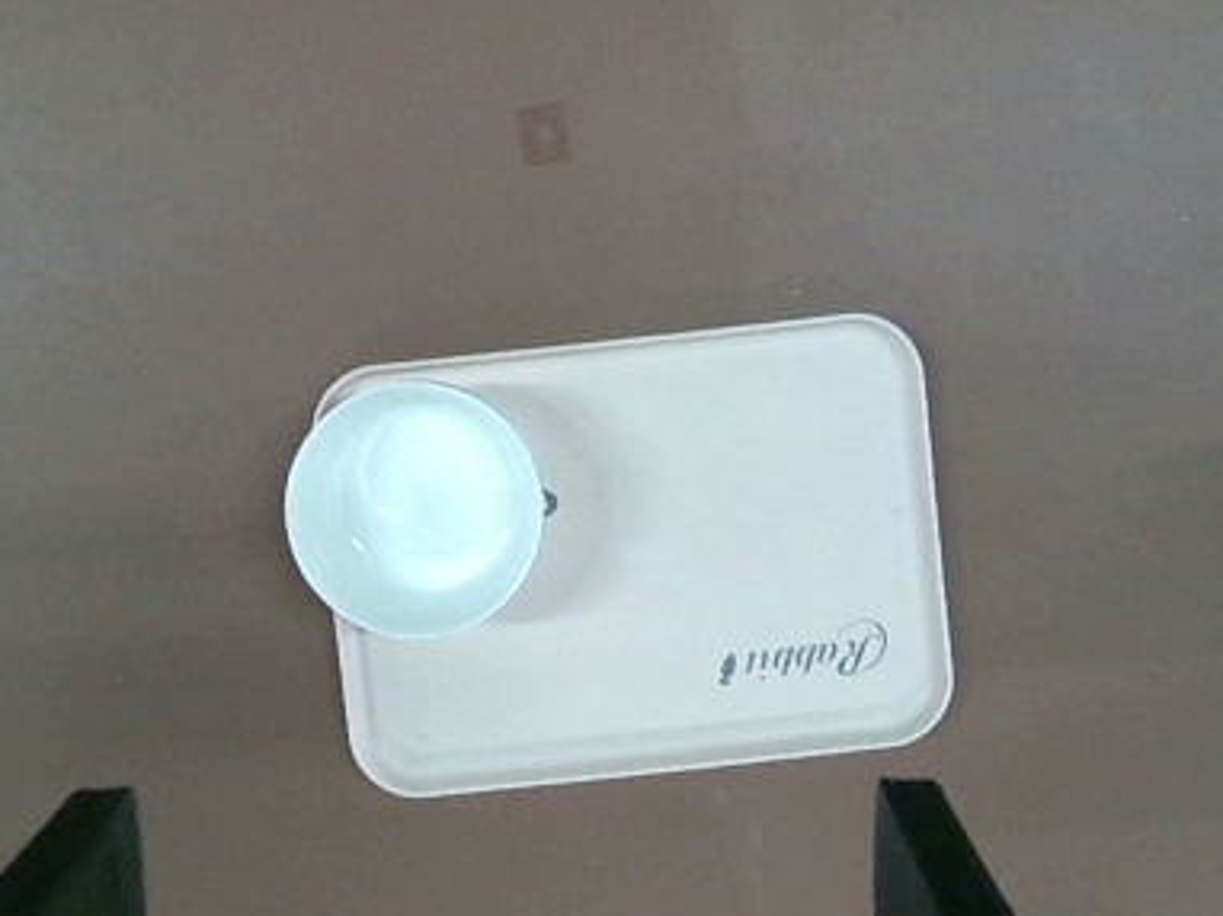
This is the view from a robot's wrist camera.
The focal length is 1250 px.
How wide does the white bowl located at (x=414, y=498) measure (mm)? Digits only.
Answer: 119
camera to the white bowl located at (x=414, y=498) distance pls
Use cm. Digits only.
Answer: 61
